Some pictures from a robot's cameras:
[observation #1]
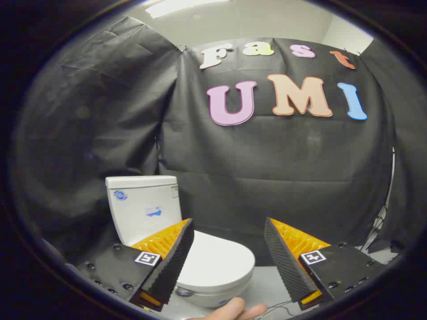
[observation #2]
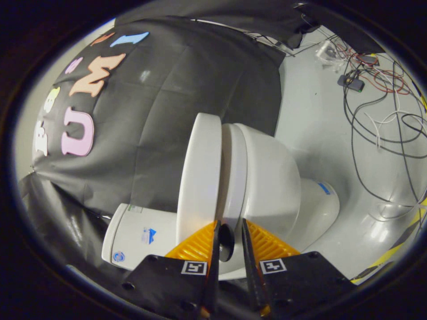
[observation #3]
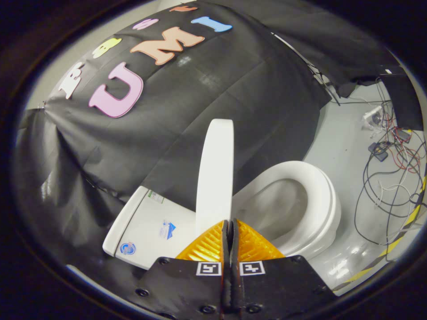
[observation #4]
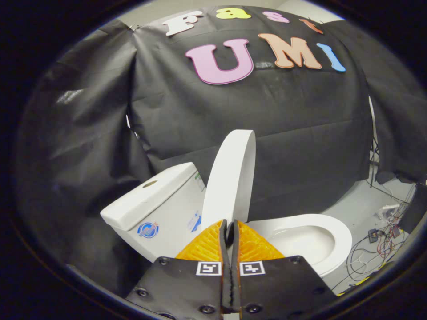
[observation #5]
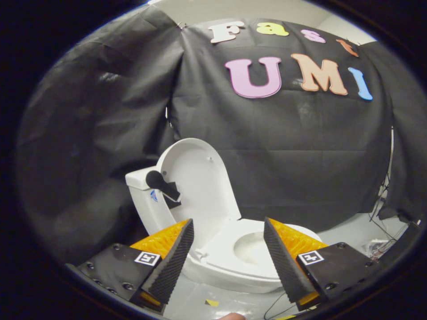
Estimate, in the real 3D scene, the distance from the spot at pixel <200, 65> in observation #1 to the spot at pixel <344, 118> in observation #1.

99.9cm

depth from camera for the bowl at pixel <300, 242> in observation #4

33.8cm

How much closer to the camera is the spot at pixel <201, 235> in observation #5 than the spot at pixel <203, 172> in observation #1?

37.2cm

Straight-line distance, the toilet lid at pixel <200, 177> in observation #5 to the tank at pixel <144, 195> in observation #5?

20.6cm

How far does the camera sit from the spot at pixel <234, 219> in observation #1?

70.1cm

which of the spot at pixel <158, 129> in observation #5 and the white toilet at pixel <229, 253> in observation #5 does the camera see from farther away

the spot at pixel <158, 129> in observation #5

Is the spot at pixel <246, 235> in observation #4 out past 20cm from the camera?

no

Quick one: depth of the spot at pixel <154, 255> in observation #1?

6.7cm

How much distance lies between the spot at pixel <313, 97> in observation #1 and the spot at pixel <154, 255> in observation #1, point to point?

83.2cm

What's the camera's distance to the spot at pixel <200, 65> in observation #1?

83.7cm

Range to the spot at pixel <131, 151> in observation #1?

70.4cm

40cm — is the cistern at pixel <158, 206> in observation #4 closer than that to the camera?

yes

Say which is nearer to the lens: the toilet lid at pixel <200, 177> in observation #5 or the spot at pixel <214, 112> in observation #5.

the toilet lid at pixel <200, 177> in observation #5

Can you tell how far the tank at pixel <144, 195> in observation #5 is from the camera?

33.9cm

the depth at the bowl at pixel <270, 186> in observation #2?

14.7cm

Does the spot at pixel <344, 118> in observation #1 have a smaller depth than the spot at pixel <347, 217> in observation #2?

no

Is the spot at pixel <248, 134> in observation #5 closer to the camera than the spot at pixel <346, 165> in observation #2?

no

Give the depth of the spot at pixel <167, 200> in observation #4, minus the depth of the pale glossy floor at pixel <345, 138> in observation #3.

-25.1cm

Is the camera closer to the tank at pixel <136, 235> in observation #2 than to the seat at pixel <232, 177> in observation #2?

no

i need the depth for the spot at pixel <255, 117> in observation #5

66.6cm

